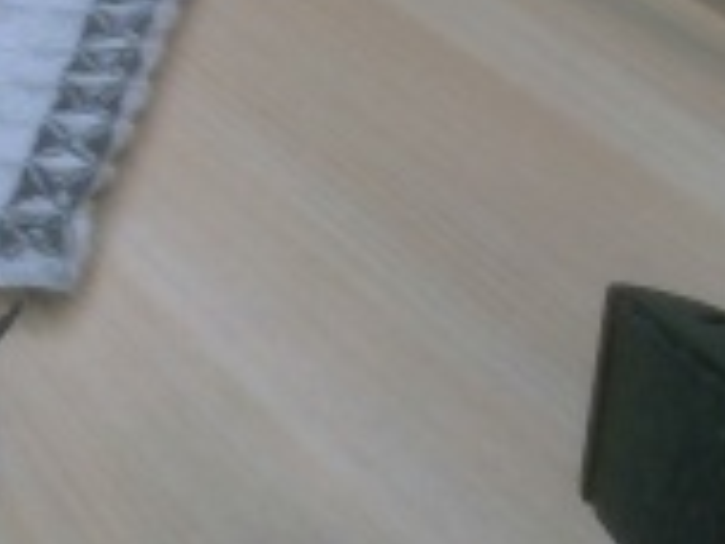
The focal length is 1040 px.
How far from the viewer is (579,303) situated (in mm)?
173

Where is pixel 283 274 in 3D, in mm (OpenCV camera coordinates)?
(-14, 0, 172)

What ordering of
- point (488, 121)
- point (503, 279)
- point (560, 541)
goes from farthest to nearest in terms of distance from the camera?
point (488, 121), point (503, 279), point (560, 541)

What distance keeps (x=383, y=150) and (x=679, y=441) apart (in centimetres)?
10.6

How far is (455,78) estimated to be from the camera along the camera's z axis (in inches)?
7.91

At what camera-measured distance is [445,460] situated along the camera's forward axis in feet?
0.508

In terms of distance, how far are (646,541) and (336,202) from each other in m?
0.096

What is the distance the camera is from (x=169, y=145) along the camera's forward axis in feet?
0.614

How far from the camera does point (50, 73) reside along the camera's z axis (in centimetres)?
18.8

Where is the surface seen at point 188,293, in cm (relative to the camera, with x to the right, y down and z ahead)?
(-2.9, 0.4, 16.9)

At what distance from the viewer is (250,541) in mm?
145

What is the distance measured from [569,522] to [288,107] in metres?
0.089

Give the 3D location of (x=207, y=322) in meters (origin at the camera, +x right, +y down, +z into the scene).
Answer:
(-0.025, 0.008, 0.166)

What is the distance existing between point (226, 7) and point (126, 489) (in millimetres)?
106

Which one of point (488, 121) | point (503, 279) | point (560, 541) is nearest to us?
point (560, 541)

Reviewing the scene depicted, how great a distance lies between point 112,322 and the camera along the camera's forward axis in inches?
6.46

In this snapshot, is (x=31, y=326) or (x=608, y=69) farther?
(x=608, y=69)

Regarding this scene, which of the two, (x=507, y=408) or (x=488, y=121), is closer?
(x=507, y=408)

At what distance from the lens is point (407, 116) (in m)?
0.195

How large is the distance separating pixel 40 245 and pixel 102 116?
2.9 centimetres

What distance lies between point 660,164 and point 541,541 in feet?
0.248

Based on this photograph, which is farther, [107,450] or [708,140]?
[708,140]

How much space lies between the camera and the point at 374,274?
17.3 cm
